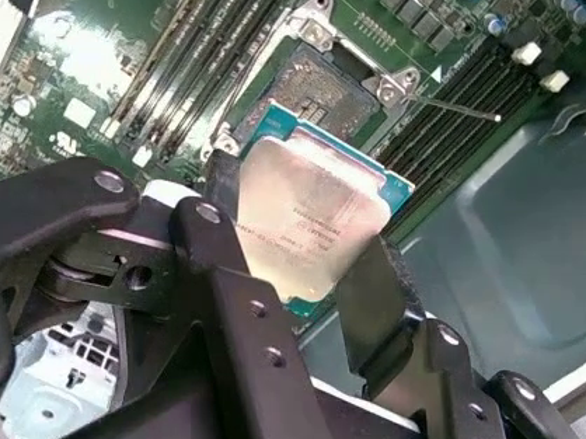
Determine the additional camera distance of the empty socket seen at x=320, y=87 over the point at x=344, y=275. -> About 12.1 cm
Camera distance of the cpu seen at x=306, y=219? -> About 14.9 cm
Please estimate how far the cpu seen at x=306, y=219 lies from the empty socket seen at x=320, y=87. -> About 14.6 cm
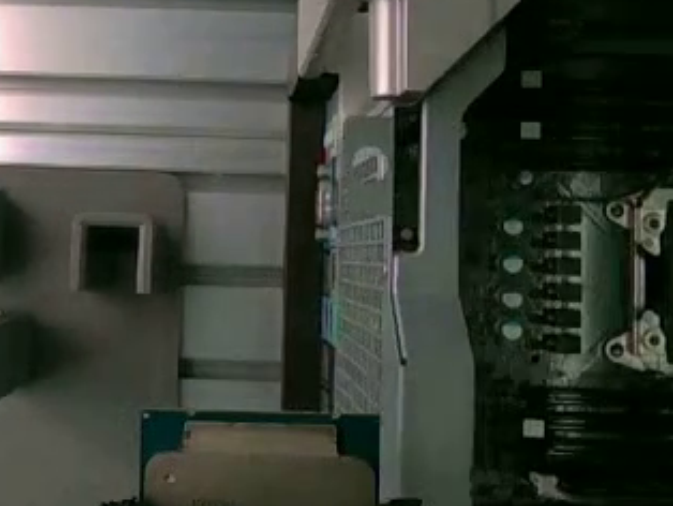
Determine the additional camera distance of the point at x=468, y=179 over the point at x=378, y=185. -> About 14.0 cm
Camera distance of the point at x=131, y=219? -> About 31.4 cm
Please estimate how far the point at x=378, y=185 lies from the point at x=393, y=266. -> About 2.0 cm
